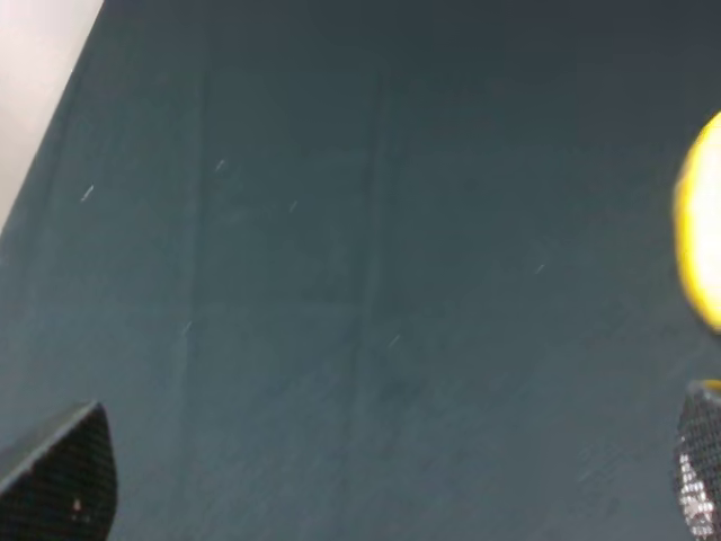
What is the true 3D distance from point [245, 122] to point [391, 292]? No need to be exact. Don't use digits.
Answer: Eighteen centimetres
Point [391, 292] vs point [245, 122], which is nearer the lens?
Answer: Point [391, 292]
So how far away from us is point [234, 68] in this picture? No need to be exact. Don't use digits.
Answer: Fifty-three centimetres
Can you tell me whether point [433, 104] or point [255, 338] is closer to the camera?
Answer: Point [255, 338]
Is point [686, 105] nearer to the camera than point [227, 445], or the other way round?
Answer: Point [227, 445]
Distance from point [227, 445] to point [686, 105]? No need to be exact. Don't use digits.
Answer: Forty centimetres
